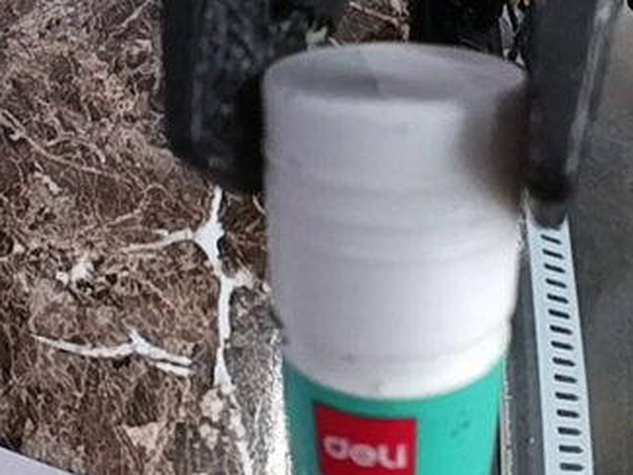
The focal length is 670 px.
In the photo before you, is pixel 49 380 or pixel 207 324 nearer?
pixel 49 380

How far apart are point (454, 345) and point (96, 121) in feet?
1.023

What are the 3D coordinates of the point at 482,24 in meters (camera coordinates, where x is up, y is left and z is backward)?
(0.165, -0.128, -0.491)

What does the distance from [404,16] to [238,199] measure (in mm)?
220

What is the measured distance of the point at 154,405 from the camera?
281 mm

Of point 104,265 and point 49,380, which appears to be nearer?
point 49,380

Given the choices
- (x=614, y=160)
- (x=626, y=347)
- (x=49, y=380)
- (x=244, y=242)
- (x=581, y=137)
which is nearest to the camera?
(x=581, y=137)

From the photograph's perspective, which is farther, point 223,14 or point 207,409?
point 207,409

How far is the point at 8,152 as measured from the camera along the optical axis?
0.302 m

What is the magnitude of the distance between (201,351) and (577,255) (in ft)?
0.871

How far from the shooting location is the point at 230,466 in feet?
0.925

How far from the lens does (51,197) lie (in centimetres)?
30.3

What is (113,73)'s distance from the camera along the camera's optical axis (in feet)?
1.142

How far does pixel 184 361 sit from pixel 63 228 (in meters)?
0.083

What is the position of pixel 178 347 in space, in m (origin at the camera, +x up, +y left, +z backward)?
(-0.050, 0.063, -0.298)

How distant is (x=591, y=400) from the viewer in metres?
0.377

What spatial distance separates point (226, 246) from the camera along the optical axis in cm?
33.2

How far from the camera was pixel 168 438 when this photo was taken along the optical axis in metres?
0.276

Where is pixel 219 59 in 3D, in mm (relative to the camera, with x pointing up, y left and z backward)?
(14, 8, -51)

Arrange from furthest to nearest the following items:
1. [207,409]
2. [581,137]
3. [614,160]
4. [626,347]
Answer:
[614,160], [626,347], [207,409], [581,137]

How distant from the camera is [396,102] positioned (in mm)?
47
